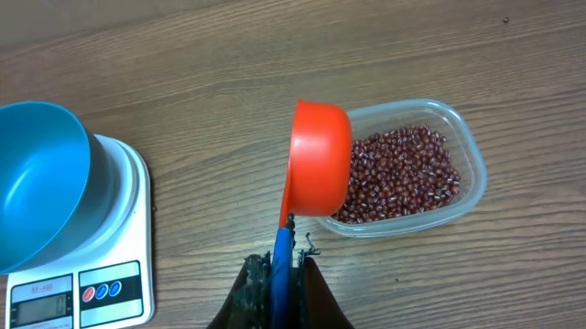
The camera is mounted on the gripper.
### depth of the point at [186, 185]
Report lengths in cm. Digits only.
35.8

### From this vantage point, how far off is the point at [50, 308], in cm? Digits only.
30.4

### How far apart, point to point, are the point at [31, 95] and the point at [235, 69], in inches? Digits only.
12.2

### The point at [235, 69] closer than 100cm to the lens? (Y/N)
Y

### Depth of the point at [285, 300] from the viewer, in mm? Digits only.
75

